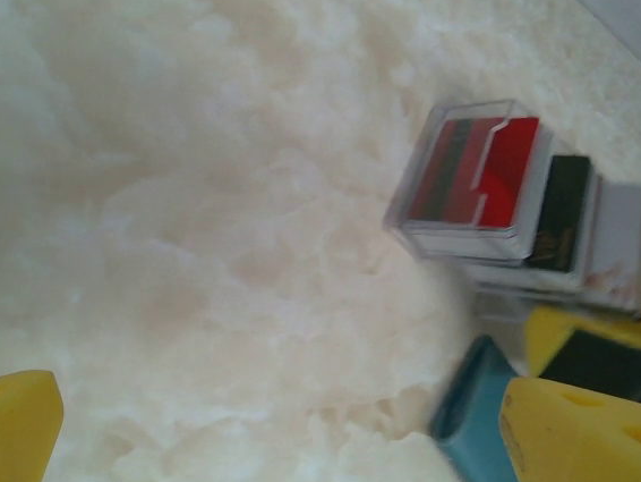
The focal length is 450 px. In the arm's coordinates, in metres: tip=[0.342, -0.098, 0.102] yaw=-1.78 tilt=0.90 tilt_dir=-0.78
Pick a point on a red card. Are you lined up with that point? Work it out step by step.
Red card: at (495, 168)
Where the gripper would land if lowered vertically: (144, 378)
Offset right in the picture ≈ 0.163 m
Offset up in the picture ≈ 0.105 m
Picture right, in the arm's axes = (cos(yaw), sin(yaw)) = (cos(-1.78), sin(-1.78)) = (-0.208, -0.978)
Picture up, in the arm's axes = (-sin(yaw), cos(yaw)) = (0.978, -0.208)
Move = offset right × picture right + offset up × picture up = 0.163 × (-0.208, -0.978) + 0.105 × (0.978, -0.208) = (0.069, -0.181) m
New position = tip + move = (0.342, -0.098) + (0.069, -0.181) = (0.411, -0.279) m
Distance to move = √(0.069² + (-0.181)²) = 0.194 m
Lined up (within 0.02 m)? 0.194 ≥ 0.02, so no
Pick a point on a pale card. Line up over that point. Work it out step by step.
Pale card: at (615, 242)
Where the gripper would land if lowered vertically: (144, 378)
Offset right in the picture ≈ 0.212 m
Offset up in the picture ≈ 0.065 m
Picture right, in the arm's axes = (cos(yaw), sin(yaw)) = (cos(-1.78), sin(-1.78)) = (-0.208, -0.978)
Picture up, in the arm's axes = (-sin(yaw), cos(yaw)) = (0.978, -0.208)
Move = offset right × picture right + offset up × picture up = 0.212 × (-0.208, -0.978) + 0.065 × (0.978, -0.208) = (0.019, -0.221) m
New position = tip + move = (0.342, -0.098) + (0.019, -0.221) = (0.361, -0.319) m
Distance to move = √(0.019² + (-0.221)²) = 0.222 m
Lined up before moving (within 0.02 m)? 0.222 ≥ 0.02, so no
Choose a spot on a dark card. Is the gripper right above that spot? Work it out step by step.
Dark card: at (562, 210)
Where the gripper would land if lowered vertically: (144, 378)
Offset right in the picture ≈ 0.191 m
Offset up in the picture ≈ 0.082 m
Picture right, in the arm's axes = (cos(yaw), sin(yaw)) = (cos(-1.78), sin(-1.78)) = (-0.208, -0.978)
Picture up, in the arm's axes = (-sin(yaw), cos(yaw)) = (0.978, -0.208)
Move = offset right × picture right + offset up × picture up = 0.191 × (-0.208, -0.978) + 0.082 × (0.978, -0.208) = (0.040, -0.204) m
New position = tip + move = (0.342, -0.098) + (0.040, -0.204) = (0.382, -0.302) m
Distance to move = √(0.040² + (-0.204)²) = 0.208 m
Lined up (within 0.02 m)? 0.208 ≥ 0.02, so no
